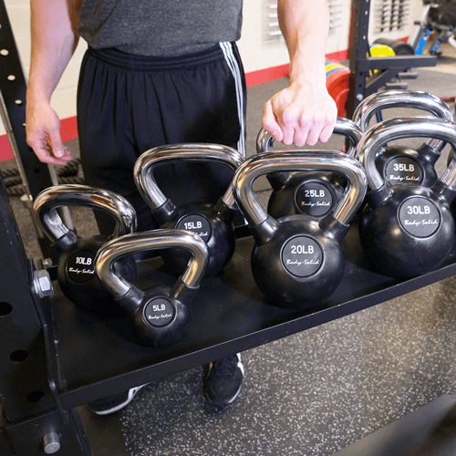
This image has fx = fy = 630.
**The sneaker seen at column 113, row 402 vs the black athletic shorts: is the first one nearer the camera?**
nope

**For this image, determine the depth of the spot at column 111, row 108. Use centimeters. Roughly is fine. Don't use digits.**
one hundred thirty-two centimetres

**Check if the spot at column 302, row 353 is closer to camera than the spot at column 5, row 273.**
nope

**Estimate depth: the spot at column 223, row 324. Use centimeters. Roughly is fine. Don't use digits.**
one hundred one centimetres

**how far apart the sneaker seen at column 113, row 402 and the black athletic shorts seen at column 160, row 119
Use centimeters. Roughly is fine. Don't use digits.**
seventy centimetres

